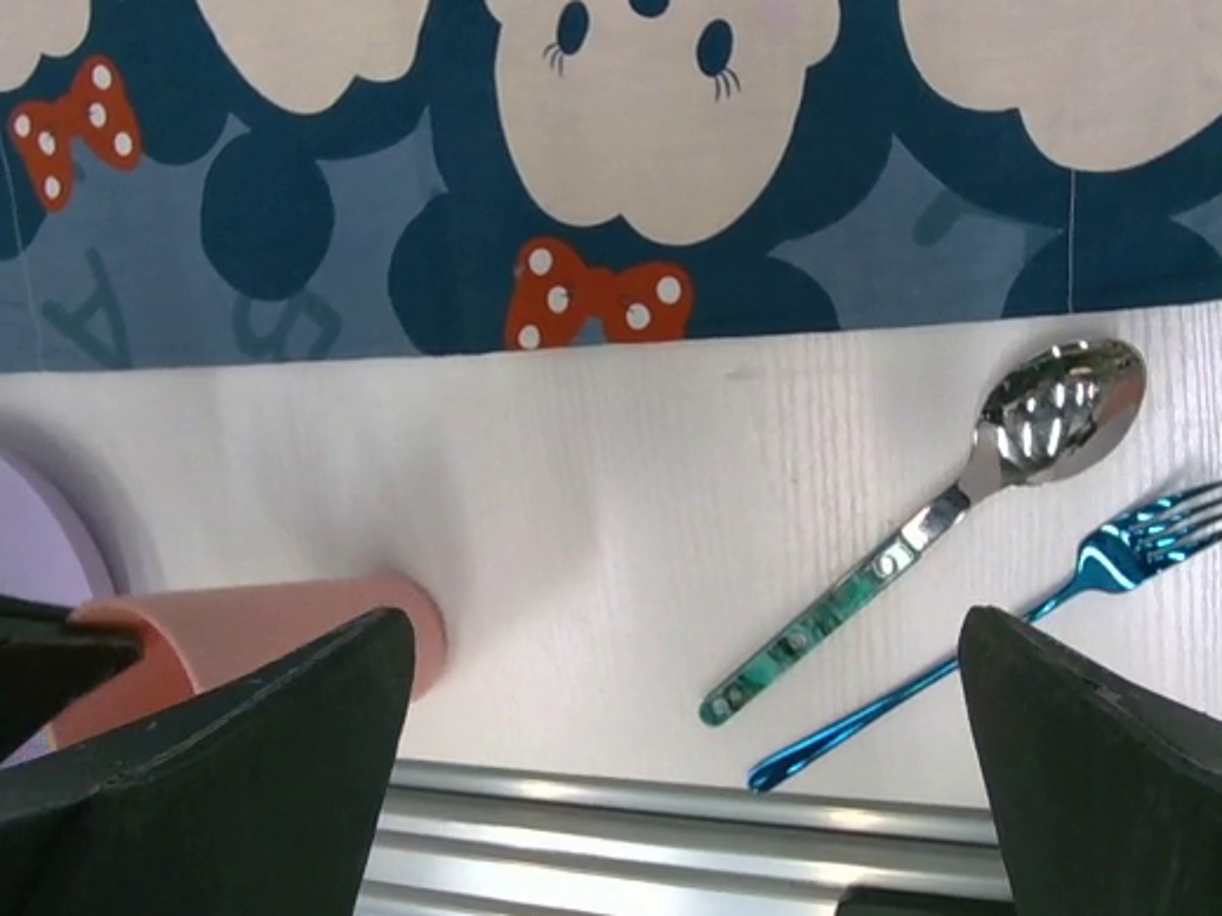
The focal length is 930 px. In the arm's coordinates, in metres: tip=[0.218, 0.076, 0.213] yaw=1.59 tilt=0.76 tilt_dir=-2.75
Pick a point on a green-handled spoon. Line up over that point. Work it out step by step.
Green-handled spoon: at (1065, 408)
Going straight down, the gripper lands at: (871, 457)
Error right in the picture: about 0.064 m
Error up in the picture: about 0.023 m
Picture right, in the arm's axes = (cos(yaw), sin(yaw)) = (cos(1.59), sin(1.59)) = (-0.019, 1.000)
Picture up, in the arm's axes = (-sin(yaw), cos(yaw)) = (-1.000, -0.019)
Move = error right * picture right + error up * picture up = 0.064 * (-0.019, 1.000) + 0.023 * (-1.000, -0.019) = (-0.024, 0.064) m
Target = tip + move = (0.218, 0.076) + (-0.024, 0.064) = (0.194, 0.140) m
Distance to move = sqrt((-0.024)^2 + 0.064^2) = 0.068 m
Lined up before the move (within 0.02 m)? 0.068 >= 0.02, so no
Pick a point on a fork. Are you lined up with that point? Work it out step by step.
Fork: at (1154, 538)
Going straight down, the gripper lands at: (871, 457)
Error right in the picture: about 0.097 m
Error up in the picture: about -0.022 m
Picture right, in the arm's axes = (cos(yaw), sin(yaw)) = (cos(1.59), sin(1.59)) = (-0.019, 1.000)
Picture up, in the arm's axes = (-sin(yaw), cos(yaw)) = (-1.000, -0.019)
Move = error right * picture right + error up * picture up = 0.097 * (-0.019, 1.000) + (-0.022) * (-1.000, -0.019) = (0.020, 0.097) m
Target = tip + move = (0.218, 0.076) + (0.020, 0.097) = (0.238, 0.173) m
Distance to move = sqrt(0.020^2 + 0.097^2) = 0.099 m
Lined up (within 0.02 m)? 0.099 >= 0.02, so no
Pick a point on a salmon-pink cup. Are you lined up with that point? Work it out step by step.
Salmon-pink cup: at (206, 639)
Going straight down, the gripper lands at: (871, 457)
Error right in the picture: about -0.206 m
Error up in the picture: about -0.058 m
Picture right, in the arm's axes = (cos(yaw), sin(yaw)) = (cos(1.59), sin(1.59)) = (-0.019, 1.000)
Picture up, in the arm's axes = (-sin(yaw), cos(yaw)) = (-1.000, -0.019)
Move = error right * picture right + error up * picture up = -0.206 * (-0.019, 1.000) + (-0.058) * (-1.000, -0.019) = (0.062, -0.205) m
Target = tip + move = (0.218, 0.076) + (0.062, -0.205) = (0.280, -0.129) m
Distance to move = sqrt(0.062^2 + (-0.205)^2) = 0.214 m
Lined up (within 0.02 m)? 0.214 >= 0.02, so no
